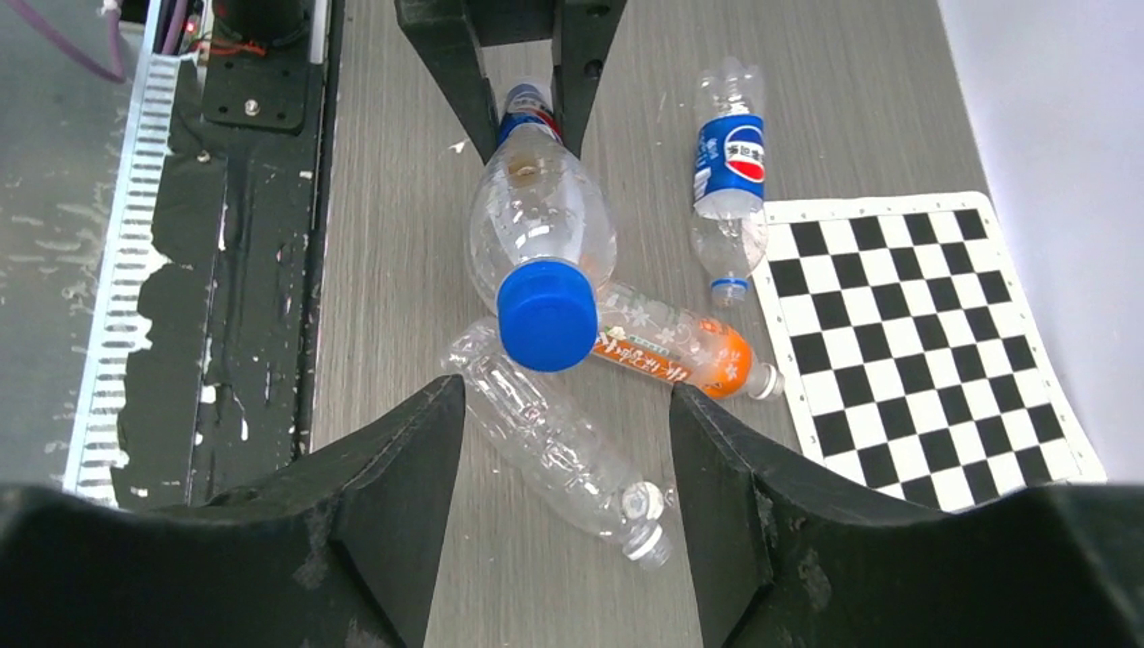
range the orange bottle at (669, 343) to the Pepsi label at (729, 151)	0.190 meters.
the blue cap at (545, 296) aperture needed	0.029 meters.
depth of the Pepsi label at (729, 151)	0.504 meters.
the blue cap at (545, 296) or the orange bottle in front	The blue cap.
